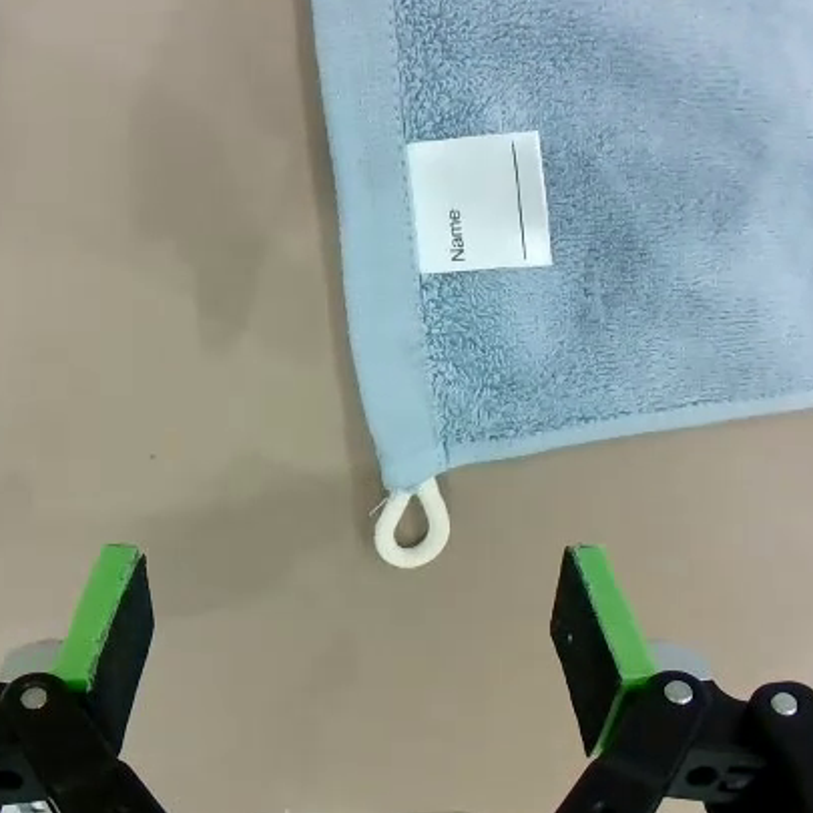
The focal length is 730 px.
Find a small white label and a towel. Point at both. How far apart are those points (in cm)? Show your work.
Small white label: at (478, 197), depth: about 17.0 cm
Towel: at (719, 67), depth: about 15.9 cm
Offset in the image plane: about 7.6 cm
Depth offset = 17.0 - 15.9 = 1.1 cm
Distance = sqrt(offset in the image plane^2 + depth offset^2) = sqrt(7.6^2 + 1.1^2) = 7.7 cm
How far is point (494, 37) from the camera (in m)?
0.156
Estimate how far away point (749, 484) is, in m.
0.208
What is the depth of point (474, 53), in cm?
15.7
